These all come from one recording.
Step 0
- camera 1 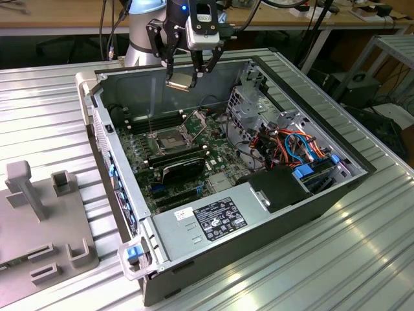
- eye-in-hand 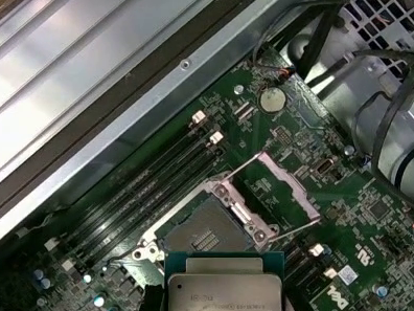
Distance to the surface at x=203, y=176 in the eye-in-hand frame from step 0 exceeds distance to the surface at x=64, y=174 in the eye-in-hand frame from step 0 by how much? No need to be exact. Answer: 15cm
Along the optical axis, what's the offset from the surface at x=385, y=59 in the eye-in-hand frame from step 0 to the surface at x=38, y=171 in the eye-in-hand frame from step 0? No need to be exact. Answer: -16cm
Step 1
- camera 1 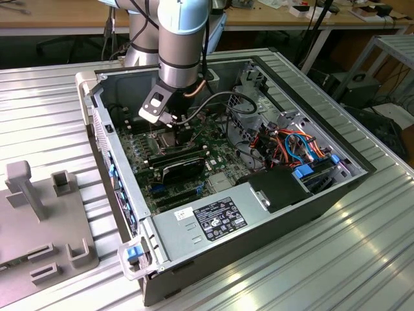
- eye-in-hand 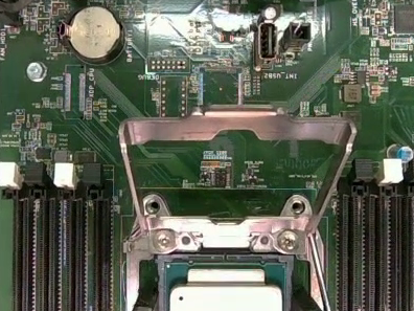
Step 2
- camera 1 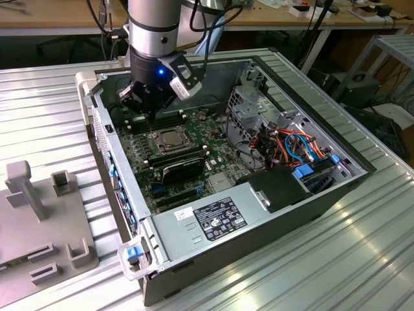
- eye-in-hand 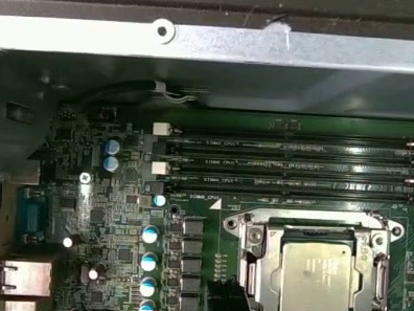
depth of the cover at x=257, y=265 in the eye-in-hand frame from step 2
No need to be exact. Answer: 23cm
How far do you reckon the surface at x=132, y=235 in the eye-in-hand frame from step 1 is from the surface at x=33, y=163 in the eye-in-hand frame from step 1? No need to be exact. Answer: 5cm
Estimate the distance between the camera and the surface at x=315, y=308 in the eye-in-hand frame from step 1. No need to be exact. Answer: 14cm
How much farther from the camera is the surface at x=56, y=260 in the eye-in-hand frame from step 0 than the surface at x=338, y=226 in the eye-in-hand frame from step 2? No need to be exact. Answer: 9cm
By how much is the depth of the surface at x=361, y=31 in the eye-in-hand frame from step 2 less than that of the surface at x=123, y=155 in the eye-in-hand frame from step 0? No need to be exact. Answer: 23cm
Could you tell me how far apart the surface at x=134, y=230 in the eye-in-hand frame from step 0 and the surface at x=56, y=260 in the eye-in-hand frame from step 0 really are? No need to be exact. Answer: 7cm
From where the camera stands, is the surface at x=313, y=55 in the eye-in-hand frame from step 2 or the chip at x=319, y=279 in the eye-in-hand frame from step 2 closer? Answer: the surface at x=313, y=55 in the eye-in-hand frame from step 2
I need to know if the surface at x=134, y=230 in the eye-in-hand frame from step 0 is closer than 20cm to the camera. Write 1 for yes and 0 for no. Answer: 0
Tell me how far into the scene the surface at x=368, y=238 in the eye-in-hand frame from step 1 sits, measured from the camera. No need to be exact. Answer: 16cm
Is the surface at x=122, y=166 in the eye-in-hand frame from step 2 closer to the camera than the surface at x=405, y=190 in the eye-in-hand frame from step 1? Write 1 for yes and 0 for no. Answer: 0
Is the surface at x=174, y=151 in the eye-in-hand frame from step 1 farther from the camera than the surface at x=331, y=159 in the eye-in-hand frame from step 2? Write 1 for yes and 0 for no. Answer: 0
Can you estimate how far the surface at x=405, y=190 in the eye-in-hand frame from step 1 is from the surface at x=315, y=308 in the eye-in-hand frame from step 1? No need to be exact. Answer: 5cm
